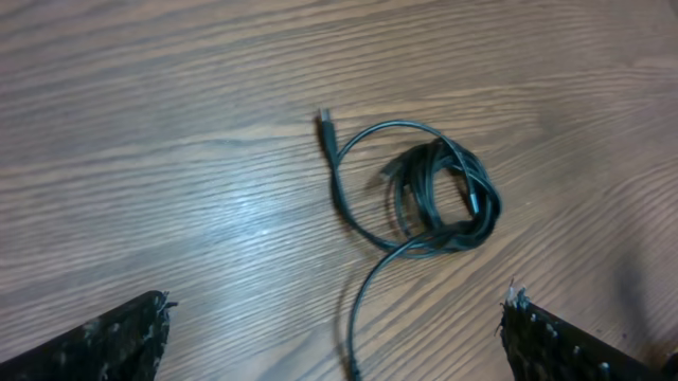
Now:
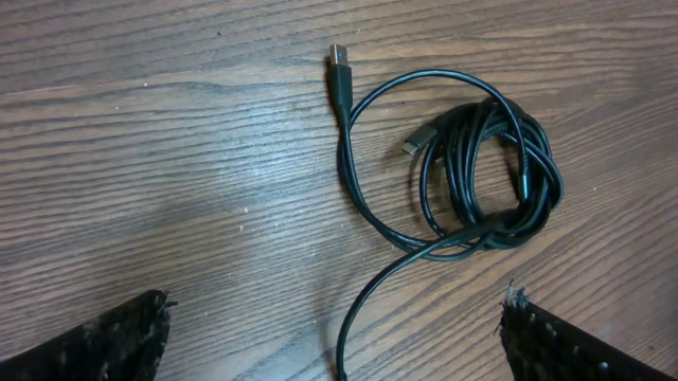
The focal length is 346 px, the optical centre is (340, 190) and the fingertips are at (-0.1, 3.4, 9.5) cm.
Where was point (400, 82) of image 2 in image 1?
[371, 131]
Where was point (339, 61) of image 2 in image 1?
[325, 119]
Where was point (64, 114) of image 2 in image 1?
[126, 167]
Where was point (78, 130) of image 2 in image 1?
[137, 178]
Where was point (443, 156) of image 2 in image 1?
[409, 183]
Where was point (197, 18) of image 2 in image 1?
[221, 95]
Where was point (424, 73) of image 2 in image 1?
[388, 124]
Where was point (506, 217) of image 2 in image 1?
[464, 226]
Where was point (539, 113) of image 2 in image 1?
[475, 149]
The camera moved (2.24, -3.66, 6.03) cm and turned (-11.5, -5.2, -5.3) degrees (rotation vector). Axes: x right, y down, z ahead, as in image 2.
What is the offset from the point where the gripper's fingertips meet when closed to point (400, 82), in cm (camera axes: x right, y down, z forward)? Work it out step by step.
Same point in image 1: (371, 131)
Lens distortion: small
Corrected for the turn = (371, 131) rotated by (11.5, 5.2, 5.3) degrees = (415, 60)
Shift in y = 60 - 82 = -22 px
Pixels from centre = 60 - 190 = -130 px
Depth = (focal length × move down - pixels from centre × move ahead) / shift = (346 × (-3.66) - (-130) × 6.03) / (-22) = (-1266.36 - (-783.9)) / (-22) = -482.46 / (-22) = 21.9 cm
Right of the camera = (x - centre x) × depth / focal length = (400 - 340) × 21.9 / 346 = 3.8 cm
Down from the camera = (y - centre y) × depth / focal length = (82 - 190) × 21.9 / 346 = -6.8 cm
From the fingertips = (right, down, depth) - fingertips = (3.8, -6.8, 21.9) - (-0.1, 3.4, 9.5) = (3.9, -10.2, 12.4) cm
Between the fingers? no
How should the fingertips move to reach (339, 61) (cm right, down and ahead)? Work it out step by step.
Same point in image 1: (325, 119)
Lens distortion: small
Corrected for the turn = (325, 119) rotated by (11.5, 5.2, 5.3) degrees = (367, 43)
Shift in x = 367 - 339 = 28 px
Pixels from centre = 367 - 340 = 27 px
Depth = (focal length × move right - pixels from centre × move ahead) / shift = (346 × 2.24 - 27 × 6.03) / 28 = (775.04 - 162.81) / 28 = 612.23 / 28 = 21.9 cm
Right of the camera = (x - centre x) × depth / focal length = (339 - 340) × 21.9 / 346 = -0.1 cm
Down from the camera = (y - centre y) × depth / focal length = (61 - 190) × 21.9 / 346 = -8.2 cm
From the fingertips = (right, down, depth) - fingertips = (-0.1, -8.2, 21.9) - (-0.1, 3.4, 9.5) = (0.0, -11.6, 12.4) cm
Between the fingers? no
